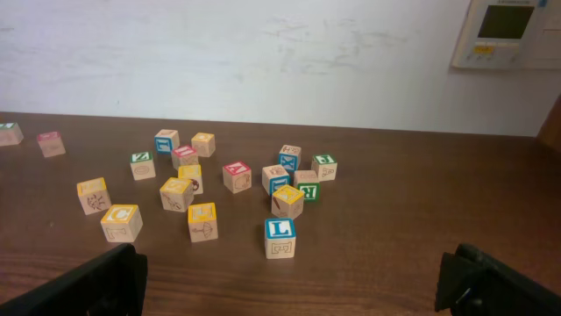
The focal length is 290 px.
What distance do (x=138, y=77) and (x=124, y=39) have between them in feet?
0.248

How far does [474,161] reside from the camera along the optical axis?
52.8cm

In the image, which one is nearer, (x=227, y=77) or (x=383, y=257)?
(x=383, y=257)

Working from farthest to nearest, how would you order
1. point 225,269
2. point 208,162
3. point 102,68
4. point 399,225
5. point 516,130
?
point 516,130 → point 102,68 → point 208,162 → point 399,225 → point 225,269

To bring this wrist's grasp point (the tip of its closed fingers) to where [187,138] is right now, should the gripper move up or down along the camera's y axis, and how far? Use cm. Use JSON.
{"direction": "up", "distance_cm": 7.2}

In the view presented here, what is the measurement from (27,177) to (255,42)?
0.439 metres

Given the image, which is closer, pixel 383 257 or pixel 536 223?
pixel 383 257

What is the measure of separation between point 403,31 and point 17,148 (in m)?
0.738

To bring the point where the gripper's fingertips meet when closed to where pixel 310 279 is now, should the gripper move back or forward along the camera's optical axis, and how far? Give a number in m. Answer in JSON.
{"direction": "forward", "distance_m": 0.194}

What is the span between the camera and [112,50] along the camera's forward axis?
0.568 meters

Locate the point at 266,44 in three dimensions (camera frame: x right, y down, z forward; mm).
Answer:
(-24, -221, 557)

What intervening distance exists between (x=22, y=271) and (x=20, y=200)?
142mm

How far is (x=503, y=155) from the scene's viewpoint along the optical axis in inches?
21.70

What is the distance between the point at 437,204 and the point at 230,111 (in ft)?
1.433

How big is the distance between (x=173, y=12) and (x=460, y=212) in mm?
587

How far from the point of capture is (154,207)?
378 mm

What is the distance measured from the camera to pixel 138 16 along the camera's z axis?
53.5cm

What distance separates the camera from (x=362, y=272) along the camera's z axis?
29.9 centimetres

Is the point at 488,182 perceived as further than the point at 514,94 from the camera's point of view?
No

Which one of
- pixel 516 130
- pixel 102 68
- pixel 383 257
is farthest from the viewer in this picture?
pixel 516 130

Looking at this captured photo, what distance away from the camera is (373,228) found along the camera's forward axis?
14.08 inches

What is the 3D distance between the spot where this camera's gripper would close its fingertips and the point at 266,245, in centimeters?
21.3

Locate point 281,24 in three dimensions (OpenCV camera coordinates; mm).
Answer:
(7, -252, 537)

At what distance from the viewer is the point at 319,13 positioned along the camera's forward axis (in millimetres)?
527

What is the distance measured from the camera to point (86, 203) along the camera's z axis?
35.3 centimetres

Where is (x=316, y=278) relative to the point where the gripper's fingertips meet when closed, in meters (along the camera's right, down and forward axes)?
(0.040, 0.089, 0.196)

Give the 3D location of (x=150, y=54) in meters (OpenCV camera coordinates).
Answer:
(-0.258, -0.206, 0.571)
